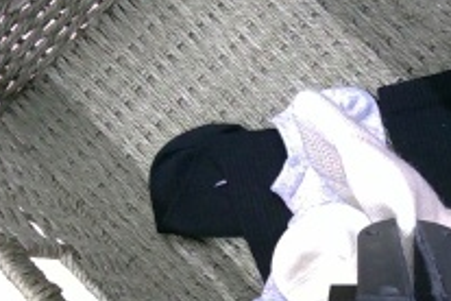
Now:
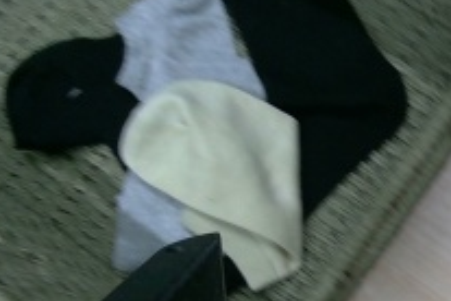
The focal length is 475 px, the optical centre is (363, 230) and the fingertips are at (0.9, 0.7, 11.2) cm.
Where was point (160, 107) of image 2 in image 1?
[319, 236]
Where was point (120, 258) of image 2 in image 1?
out of view
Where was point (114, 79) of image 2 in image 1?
[266, 181]
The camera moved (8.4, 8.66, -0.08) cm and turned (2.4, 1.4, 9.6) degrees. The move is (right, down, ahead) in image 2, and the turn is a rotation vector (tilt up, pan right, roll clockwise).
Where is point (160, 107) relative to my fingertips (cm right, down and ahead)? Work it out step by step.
Same point in image 1: (319, 236)
Lens distortion: small
Without the rotation = (319, 236) rotated by (-2.4, -1.4, -9.6) degrees = (311, 264)
Shift in y = 264 - 107 = 157 px
Pixels from centre = 264 - 230 = 34 px
Depth = (focal length × move down - pixels from centre × move ahead) / shift = (475 × 8.66 - 34 × (-0.08)) / 157 = (4113.5 - (-2.72)) / 157 = 4116.22 / 157 = 26.2 cm
Right of the camera = (x - centre x) × depth / focal length = (160 - 363) × 26.2 / 475 = -11.2 cm
Down from the camera = (y - centre y) × depth / focal length = (107 - 230) × 26.2 / 475 = -6.8 cm
Offset = (right, down, depth) - fingertips = (-11.2, -6.8, 26.2) - (0.9, 0.7, 11.2) = (-12.1, -7.5, 15.0) cm
Between the fingers? no
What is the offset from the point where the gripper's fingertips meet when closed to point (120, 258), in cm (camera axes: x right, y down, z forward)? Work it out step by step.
Same point in image 1: out of view, so can't triangulate
Estimated depth ≈ 27.4 cm
Right of the camera = (x - centre x) × depth / focal length = (120 - 363) × 27.4 / 475 = -14.0 cm
Down from the camera = (y - centre y) × depth / focal length = (258 - 230) × 27.4 / 475 = 1.6 cm
Offset = (right, down, depth) - fingertips = (-14.0, 1.6, 27.4) - (0.9, 0.7, 11.2) = (-14.9, 0.9, 16.2) cm
Between the fingers? no
